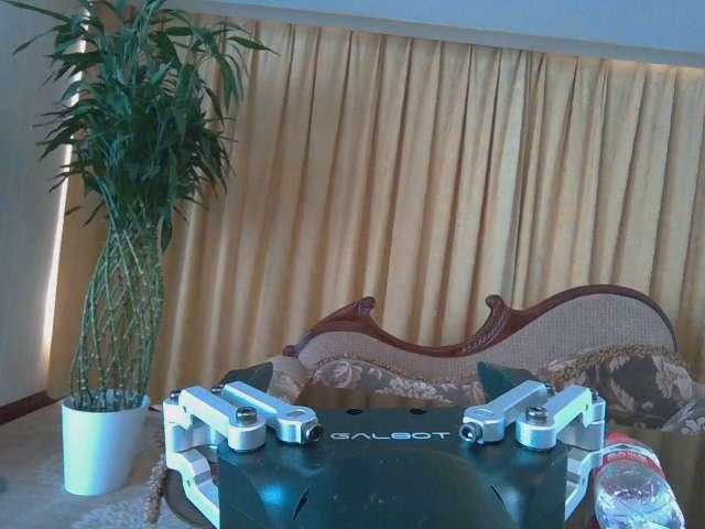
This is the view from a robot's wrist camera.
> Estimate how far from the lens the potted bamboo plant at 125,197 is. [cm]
174.0 cm
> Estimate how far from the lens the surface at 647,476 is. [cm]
38.4 cm
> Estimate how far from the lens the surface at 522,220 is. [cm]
243.4 cm
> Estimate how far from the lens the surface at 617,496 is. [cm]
37.3 cm
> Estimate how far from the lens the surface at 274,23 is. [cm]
246.3 cm
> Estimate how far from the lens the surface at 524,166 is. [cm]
242.7 cm
